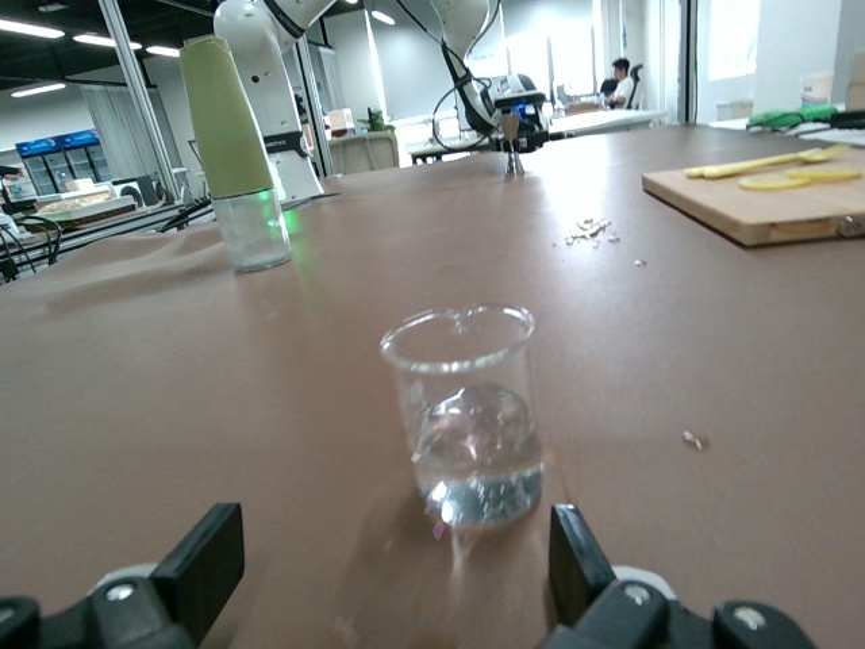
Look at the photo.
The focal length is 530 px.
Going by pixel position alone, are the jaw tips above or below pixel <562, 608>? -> above
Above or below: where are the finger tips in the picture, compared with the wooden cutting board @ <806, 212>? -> below
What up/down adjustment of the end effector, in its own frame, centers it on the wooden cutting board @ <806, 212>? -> 4.6 in up
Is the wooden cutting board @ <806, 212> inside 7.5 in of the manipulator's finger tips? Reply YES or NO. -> NO
